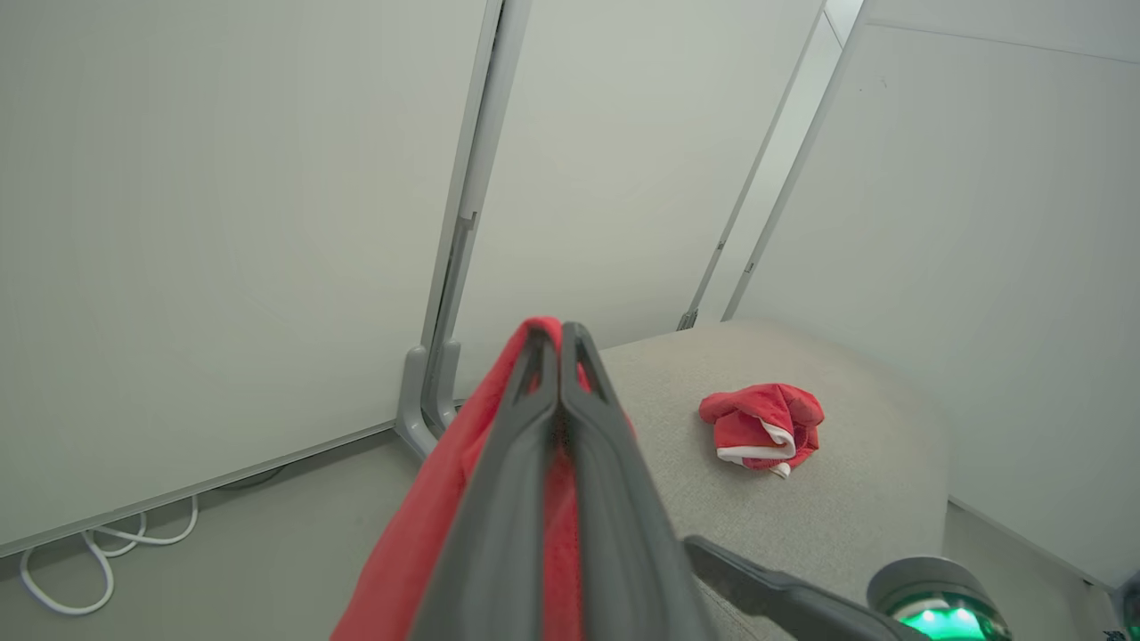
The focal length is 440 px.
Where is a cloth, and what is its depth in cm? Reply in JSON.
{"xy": [766, 417], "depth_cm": 47.1}
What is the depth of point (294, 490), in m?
0.744
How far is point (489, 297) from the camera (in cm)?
89.5
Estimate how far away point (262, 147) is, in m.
0.499
